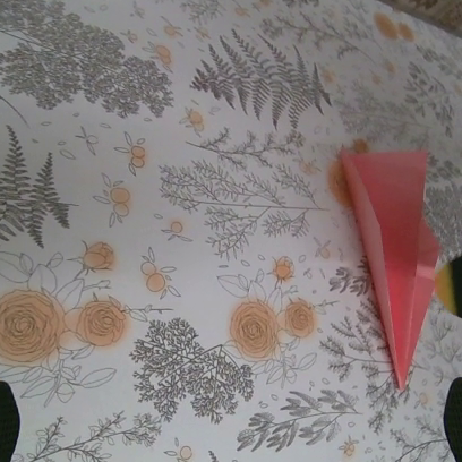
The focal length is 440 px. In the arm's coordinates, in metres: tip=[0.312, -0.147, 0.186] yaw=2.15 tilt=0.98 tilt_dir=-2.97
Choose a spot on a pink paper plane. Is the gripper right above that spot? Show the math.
Pink paper plane: pixel (384, 181)
Where the gripper would land: (64, 419)
Offset right in the image ~ 0.242 m
Offset up in the image ~ 0.193 m
Image right, in the arm's axes = (cos(yaw), sin(yaw)) = (cos(2.15), sin(2.15)) = (-0.547, 0.837)
Image up, in the arm's axes = (-sin(yaw), cos(yaw)) = (-0.837, -0.547)
Move = offset right * image right + offset up * image up = 0.242 * (-0.547, 0.837) + 0.193 * (-0.837, -0.547) = (-0.294, 0.097) m
New position = tip + move = (0.312, -0.147) + (-0.294, 0.097) = (0.018, -0.050) m
Distance to move = sqrt((-0.294)**2 + 0.097**2) = 0.310 m
Lined up (within 0.02 m)? 0.310 >= 0.02, so no
